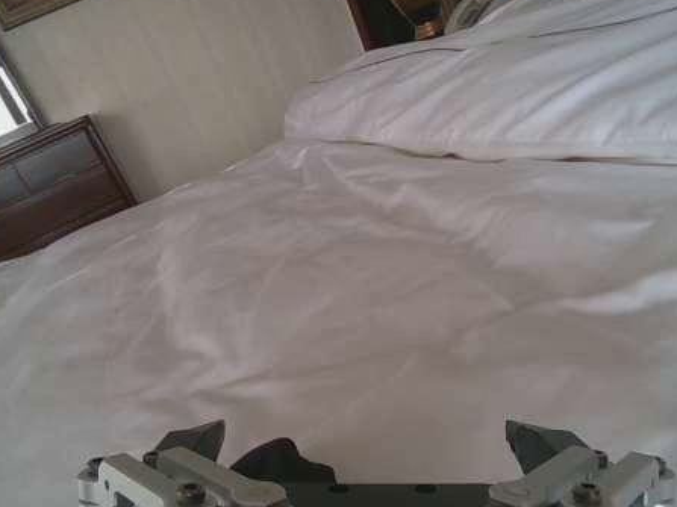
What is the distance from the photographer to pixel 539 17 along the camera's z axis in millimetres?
837

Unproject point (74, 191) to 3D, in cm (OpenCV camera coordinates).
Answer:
(-124.4, -29.1, 282.1)

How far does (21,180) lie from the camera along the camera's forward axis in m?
2.741

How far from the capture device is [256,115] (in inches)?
137.33

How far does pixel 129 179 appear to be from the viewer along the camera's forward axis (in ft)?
10.951

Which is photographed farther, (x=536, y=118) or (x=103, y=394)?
(x=536, y=118)

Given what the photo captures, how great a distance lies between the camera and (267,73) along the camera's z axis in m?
3.459

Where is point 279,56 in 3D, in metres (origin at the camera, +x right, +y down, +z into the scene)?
(-0.335, -1.116, 3.460)

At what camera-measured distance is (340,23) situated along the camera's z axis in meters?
3.525

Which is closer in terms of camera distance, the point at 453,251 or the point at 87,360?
the point at 453,251

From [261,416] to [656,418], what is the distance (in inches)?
10.44

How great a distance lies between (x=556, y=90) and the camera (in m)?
0.619

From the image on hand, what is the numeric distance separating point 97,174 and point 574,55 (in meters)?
2.616

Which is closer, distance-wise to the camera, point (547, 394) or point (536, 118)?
point (547, 394)

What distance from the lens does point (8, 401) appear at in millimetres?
600

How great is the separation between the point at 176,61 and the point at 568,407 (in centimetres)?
335.2

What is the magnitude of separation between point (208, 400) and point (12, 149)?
105.55 inches

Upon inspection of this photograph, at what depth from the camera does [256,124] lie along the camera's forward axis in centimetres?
349.8

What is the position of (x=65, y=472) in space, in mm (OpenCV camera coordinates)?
(-212, 171, 449)

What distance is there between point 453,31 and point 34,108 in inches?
86.84

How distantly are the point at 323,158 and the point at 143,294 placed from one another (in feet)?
1.455

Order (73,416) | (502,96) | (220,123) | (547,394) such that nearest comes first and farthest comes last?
(547,394) → (73,416) → (502,96) → (220,123)

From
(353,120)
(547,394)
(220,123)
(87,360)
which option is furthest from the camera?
(220,123)
